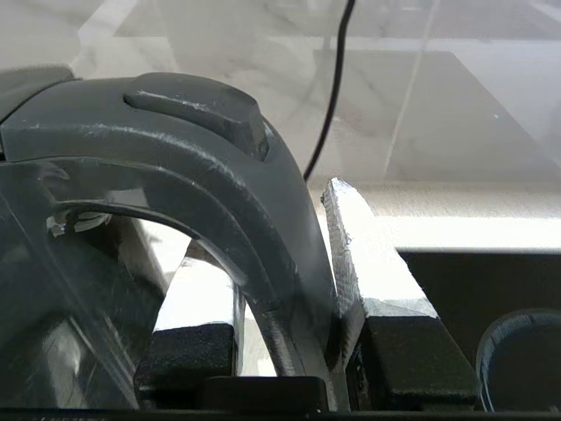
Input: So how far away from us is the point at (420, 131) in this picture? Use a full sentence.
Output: From where the picture was taken, the point at (420, 131) is about 0.408m away.
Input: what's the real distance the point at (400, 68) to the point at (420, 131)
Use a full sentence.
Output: The direct distance between the point at (400, 68) and the point at (420, 131) works out to 0.075m.
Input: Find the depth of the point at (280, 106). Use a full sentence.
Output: The point at (280, 106) lies at roughly 0.379m from the camera.
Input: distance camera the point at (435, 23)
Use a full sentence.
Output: In camera coordinates, the point at (435, 23) has a depth of 0.339m.
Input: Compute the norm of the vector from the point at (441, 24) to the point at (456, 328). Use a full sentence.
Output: A straight line from the point at (441, 24) to the point at (456, 328) would be 0.281m long.
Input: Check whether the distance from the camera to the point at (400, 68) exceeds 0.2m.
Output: Yes
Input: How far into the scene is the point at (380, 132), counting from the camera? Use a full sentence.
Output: The point at (380, 132) has a depth from the camera of 0.406m.
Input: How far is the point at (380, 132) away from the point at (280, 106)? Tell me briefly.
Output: Straight-line distance, the point at (380, 132) to the point at (280, 106): 0.109m.
